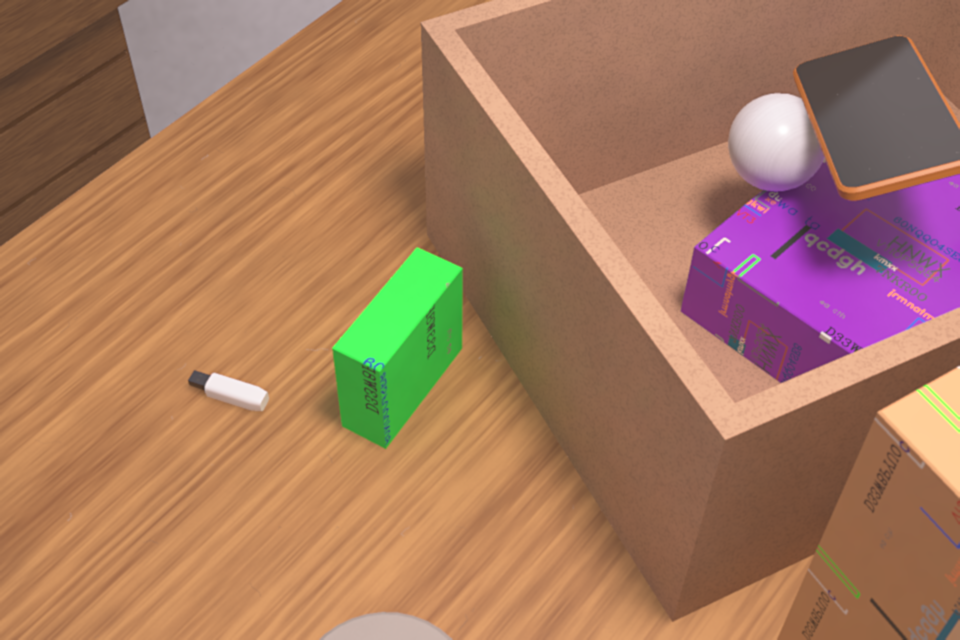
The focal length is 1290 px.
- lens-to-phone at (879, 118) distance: 69.4 cm.
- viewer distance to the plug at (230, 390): 73.9 cm.
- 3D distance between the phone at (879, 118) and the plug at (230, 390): 39.0 cm.
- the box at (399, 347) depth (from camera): 68.0 cm.
